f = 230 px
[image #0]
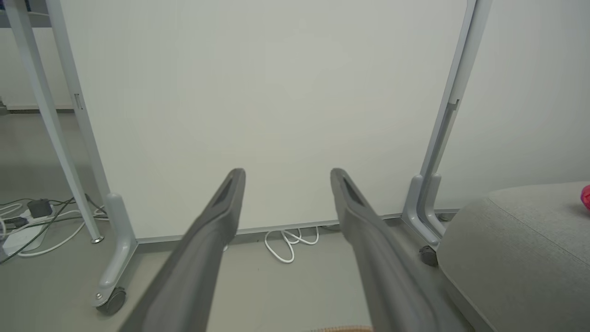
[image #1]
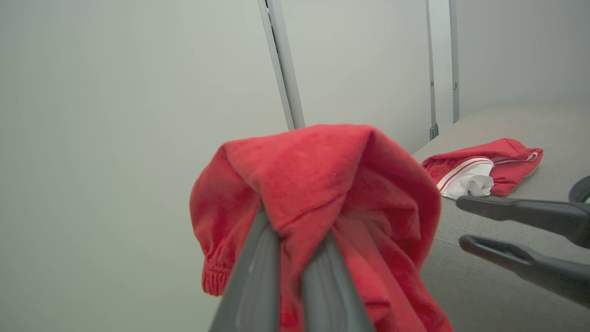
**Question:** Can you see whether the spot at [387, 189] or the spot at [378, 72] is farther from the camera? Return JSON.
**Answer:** {"value": "spot at [378, 72]"}

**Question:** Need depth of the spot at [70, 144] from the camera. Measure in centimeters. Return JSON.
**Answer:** {"value_cm": 40.8}

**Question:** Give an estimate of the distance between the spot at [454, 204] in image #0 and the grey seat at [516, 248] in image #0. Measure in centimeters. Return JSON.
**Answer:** {"value_cm": 53.7}

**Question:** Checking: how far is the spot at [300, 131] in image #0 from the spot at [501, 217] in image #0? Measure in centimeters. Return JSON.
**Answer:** {"value_cm": 49.7}

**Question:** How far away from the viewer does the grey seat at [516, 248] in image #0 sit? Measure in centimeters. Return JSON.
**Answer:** {"value_cm": 40.6}

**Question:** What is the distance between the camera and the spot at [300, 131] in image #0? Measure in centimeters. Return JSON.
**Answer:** {"value_cm": 64.2}

